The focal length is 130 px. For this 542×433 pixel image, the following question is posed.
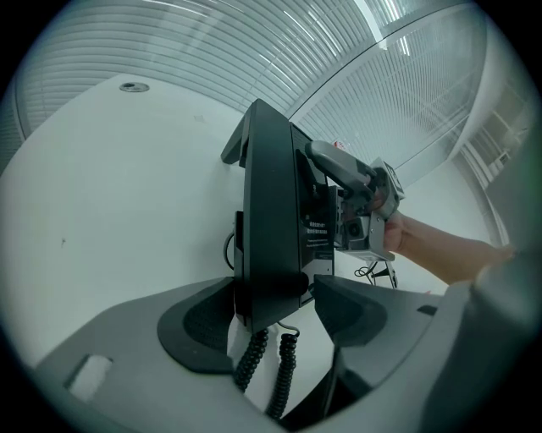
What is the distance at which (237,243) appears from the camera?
0.301ft

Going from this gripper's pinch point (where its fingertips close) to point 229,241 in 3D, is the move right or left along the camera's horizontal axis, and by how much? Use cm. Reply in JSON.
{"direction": "left", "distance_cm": 5.7}

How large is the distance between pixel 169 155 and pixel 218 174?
0.237ft

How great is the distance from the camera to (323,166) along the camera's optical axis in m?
0.127

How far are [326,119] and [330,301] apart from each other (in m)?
0.577

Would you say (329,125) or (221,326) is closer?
(221,326)

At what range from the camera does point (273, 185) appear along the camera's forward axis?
0.340 ft

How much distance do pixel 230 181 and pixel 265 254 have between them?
0.134m

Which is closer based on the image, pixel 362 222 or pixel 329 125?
pixel 362 222

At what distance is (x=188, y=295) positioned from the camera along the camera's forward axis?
0.062 meters

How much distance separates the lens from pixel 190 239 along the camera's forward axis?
0.116 metres

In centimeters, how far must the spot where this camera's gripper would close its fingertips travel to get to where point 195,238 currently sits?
9.3

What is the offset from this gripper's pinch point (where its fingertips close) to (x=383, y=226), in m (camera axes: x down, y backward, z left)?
(-0.040, -0.022, -0.133)

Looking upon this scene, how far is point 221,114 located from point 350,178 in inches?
12.53

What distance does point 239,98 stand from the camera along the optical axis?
0.305m

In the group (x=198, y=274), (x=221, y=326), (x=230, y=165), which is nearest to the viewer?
(x=221, y=326)

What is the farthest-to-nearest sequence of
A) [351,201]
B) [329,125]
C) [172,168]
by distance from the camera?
1. [329,125]
2. [351,201]
3. [172,168]

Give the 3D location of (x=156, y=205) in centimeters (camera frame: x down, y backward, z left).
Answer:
(-1.0, -10.6, 12.0)

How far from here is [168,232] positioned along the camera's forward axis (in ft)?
0.345

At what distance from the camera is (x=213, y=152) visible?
184 mm

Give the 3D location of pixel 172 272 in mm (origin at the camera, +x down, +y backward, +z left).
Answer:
(52, -93, 90)

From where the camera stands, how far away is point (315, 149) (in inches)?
4.76

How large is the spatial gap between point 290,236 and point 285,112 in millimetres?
474

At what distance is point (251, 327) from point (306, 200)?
0.119m

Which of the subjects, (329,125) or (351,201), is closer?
(351,201)

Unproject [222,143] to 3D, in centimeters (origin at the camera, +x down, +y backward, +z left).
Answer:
(-13.3, -20.6, 9.1)

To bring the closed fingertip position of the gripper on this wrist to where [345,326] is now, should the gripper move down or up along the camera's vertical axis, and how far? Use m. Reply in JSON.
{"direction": "down", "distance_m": 0.019}
